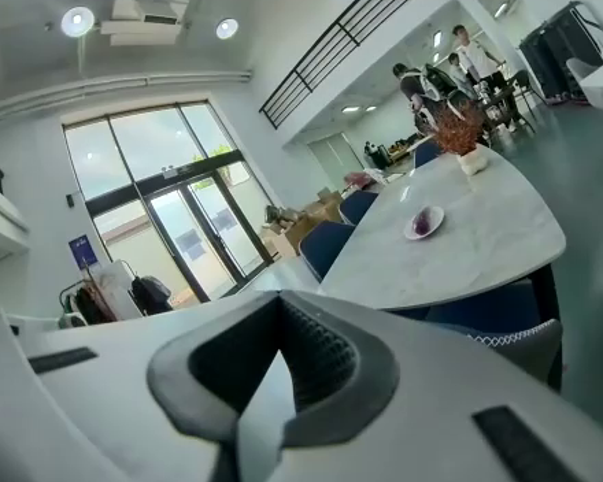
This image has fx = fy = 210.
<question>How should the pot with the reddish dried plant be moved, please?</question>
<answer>Please grip the pot itself firmly and keep it upright, avoiding the delicate-looking stems.</answer>
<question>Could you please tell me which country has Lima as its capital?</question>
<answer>Peru</answer>
<question>I'm wondering how far the point located at (426, 217) is from the surface at (206, 236).</question>
<answer>about 3.98 meters</answer>
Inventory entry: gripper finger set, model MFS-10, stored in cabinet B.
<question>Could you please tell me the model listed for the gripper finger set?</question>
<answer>The gripper finger set is listed as model MFS-10.</answer>
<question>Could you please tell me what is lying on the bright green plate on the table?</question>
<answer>The plate is actually white, and there is a dark purplish item on it.</answer>
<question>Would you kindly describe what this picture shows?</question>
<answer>A tilted view over a dark gripper shows a bright indoor space with a marble-patterned table, blue chairs, large glass doors, cardboard boxes and a few people in the background.</answer>
<question>distance from camera to the surface at (311, 56)?</question>
<answer>about 3.65 meters</answer>
<question>how far away is the point located at (426, 217) from the camera in this shot</question>
<answer>about 0.63 meters</answer>
<question>What's the depth to the surface at (96, 212)?</question>
<answer>about 2.52 meters</answer>
